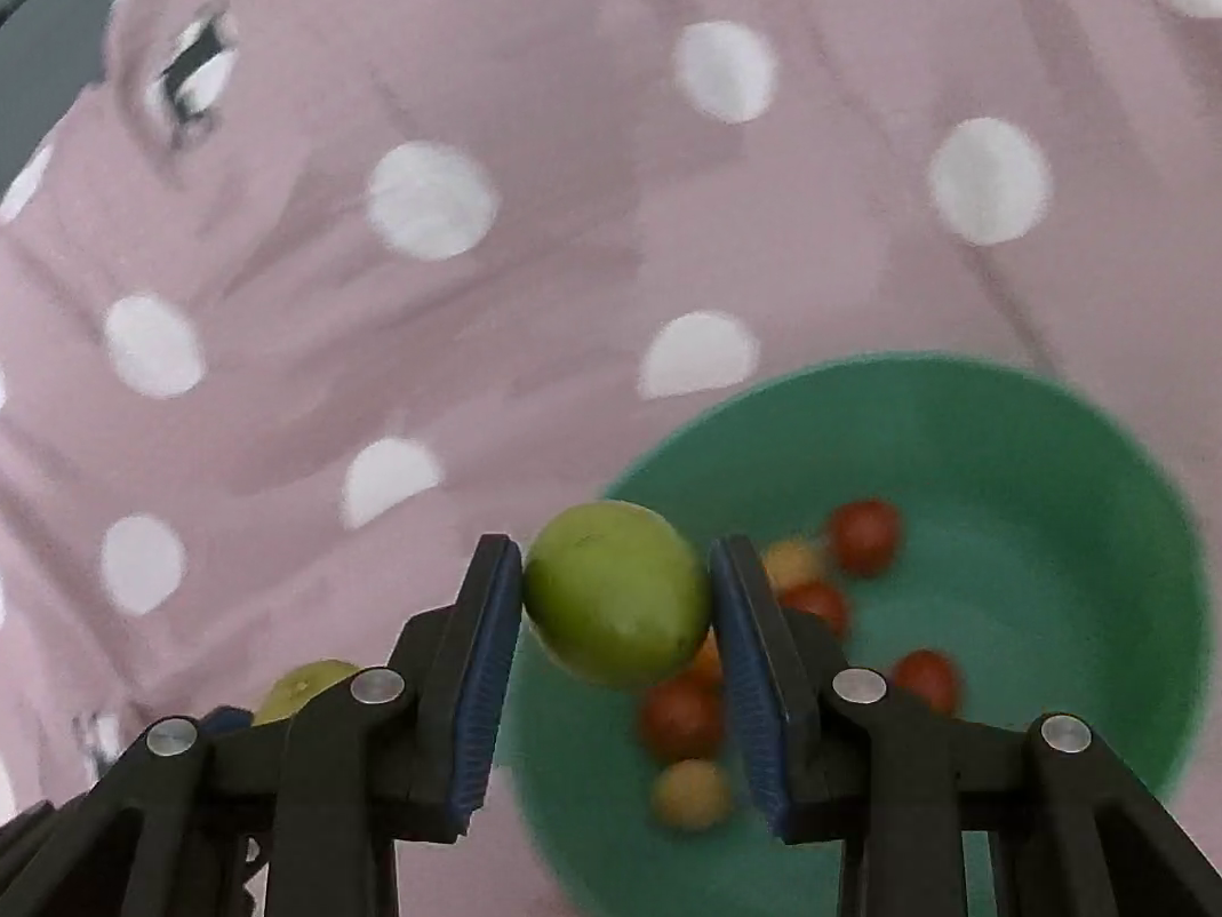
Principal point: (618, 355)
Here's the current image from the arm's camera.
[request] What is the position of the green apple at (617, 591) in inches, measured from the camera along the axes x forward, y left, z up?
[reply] (4.3, 0.0, -1.4)
